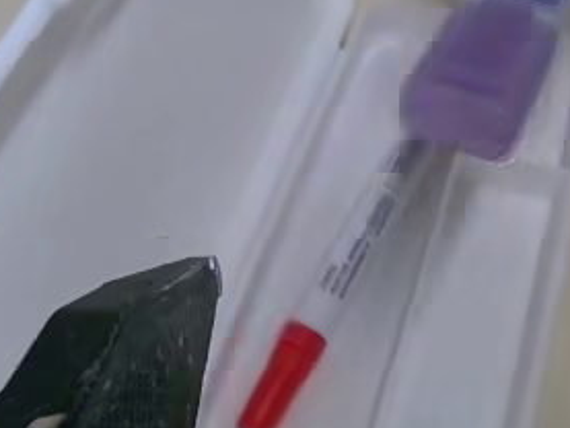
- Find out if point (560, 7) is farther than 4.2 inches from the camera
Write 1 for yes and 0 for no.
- 1
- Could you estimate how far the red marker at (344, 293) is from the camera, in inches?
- 8.9 inches
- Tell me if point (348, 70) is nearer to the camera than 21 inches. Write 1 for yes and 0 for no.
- 1
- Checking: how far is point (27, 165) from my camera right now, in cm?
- 18.7 centimetres
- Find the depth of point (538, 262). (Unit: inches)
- 9.3 inches
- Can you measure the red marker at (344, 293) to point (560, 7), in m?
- 0.100 metres
